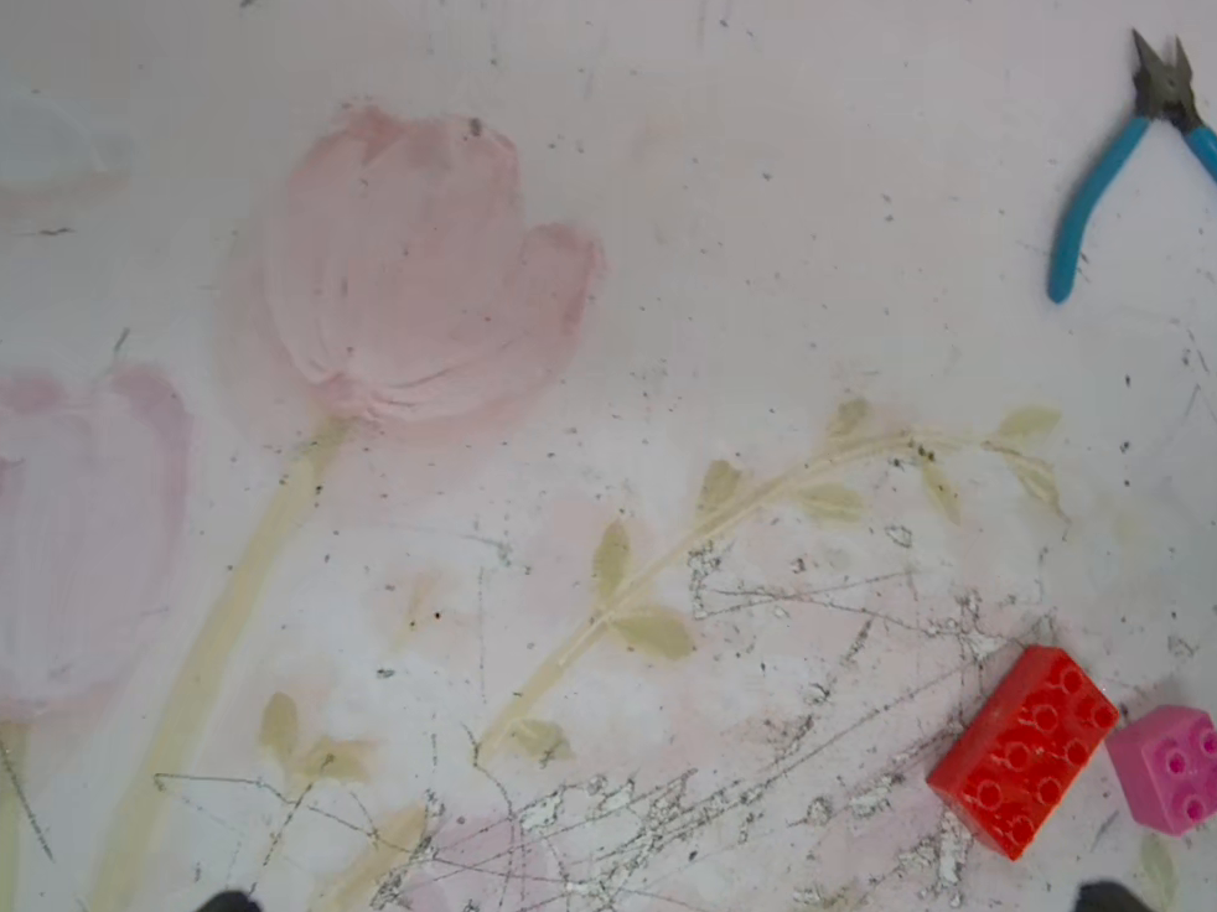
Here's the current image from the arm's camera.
Operator: For the red brick at (1021, 747) to be kept by the crop, which half of the frame should be trimmed off, right or left?
A. left
B. right
Robot: A
Operator: Of two statements, 'the red brick at (1021, 747) is left of the centre' and 'the red brick at (1021, 747) is right of the centre', which is true, the first or the second?
A. the first
B. the second
Robot: B
